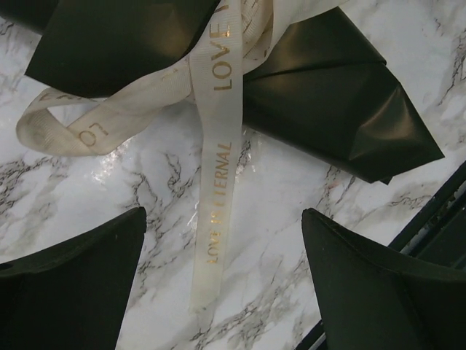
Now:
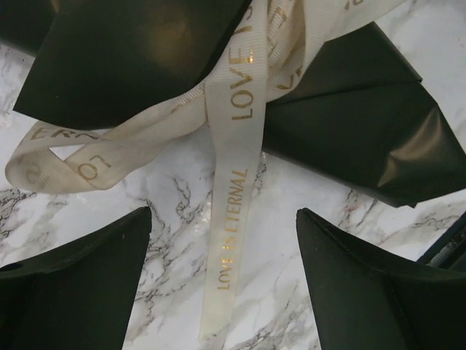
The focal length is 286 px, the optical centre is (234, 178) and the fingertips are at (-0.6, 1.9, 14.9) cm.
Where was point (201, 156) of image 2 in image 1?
[191, 134]
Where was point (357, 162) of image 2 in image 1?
[329, 135]
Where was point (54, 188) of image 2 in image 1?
[58, 150]
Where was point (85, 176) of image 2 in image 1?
[85, 143]
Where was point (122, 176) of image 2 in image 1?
[118, 143]
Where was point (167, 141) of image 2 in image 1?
[159, 109]
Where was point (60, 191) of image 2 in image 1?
[63, 153]
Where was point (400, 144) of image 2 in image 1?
[368, 120]
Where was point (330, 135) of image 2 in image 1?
[304, 109]
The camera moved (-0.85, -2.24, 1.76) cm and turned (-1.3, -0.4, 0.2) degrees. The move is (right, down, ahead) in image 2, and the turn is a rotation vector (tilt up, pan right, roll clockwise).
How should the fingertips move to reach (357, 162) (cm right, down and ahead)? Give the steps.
Same point in image 1: (329, 135)
Lens distortion: small
With the camera's turn undone = (329, 135) rotated by (1.3, 0.4, -0.2) degrees = (331, 128)
Parallax in y = 128 - 162 = -34 px
Pixels from centre = 128 - 178 = -50 px
Depth = (focal length * move down - pixels from centre * move ahead) / parallax = (286 * (-2.24) - (-50) * 1.76) / (-34) = (-640.64 - (-88)) / (-34) = -552.64 / (-34) = 16.3 cm
Right of the camera = (x - centre x) * depth / focal length = (357 - 234) * 16.3 / 286 = 7.0 cm
Down from the camera = (y - centre y) * depth / focal length = (162 - 178) * 16.3 / 286 = -0.9 cm
Offset = (right, down, depth) - fingertips = (7.0, -0.9, 16.3) - (-0.6, 1.9, 14.9) = (7.6, -2.8, 1.4) cm
If I closed now, would that point be between the fingertips? no
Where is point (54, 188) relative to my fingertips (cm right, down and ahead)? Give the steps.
Same point in image 1: (58, 150)
Lens distortion: small
With the camera's turn undone = (58, 150) rotated by (1.3, 0.4, -0.2) degrees = (60, 144)
Parallax in y = 144 - 188 = -44 px
Pixels from centre = 144 - 178 = -34 px
Depth = (focal length * move down - pixels from centre * move ahead) / parallax = (286 * (-2.24) - (-34) * 1.76) / (-44) = (-640.64 - (-59.84)) / (-44) = -580.8 / (-44) = 13.2 cm
Right of the camera = (x - centre x) * depth / focal length = (54 - 234) * 13.2 / 286 = -8.3 cm
Down from the camera = (y - centre y) * depth / focal length = (188 - 178) * 13.2 / 286 = 0.5 cm
Offset = (right, down, depth) - fingertips = (-8.3, 0.5, 13.2) - (-0.6, 1.9, 14.9) = (-7.7, -1.4, -1.7) cm
If I closed now, would that point be between the fingertips? no
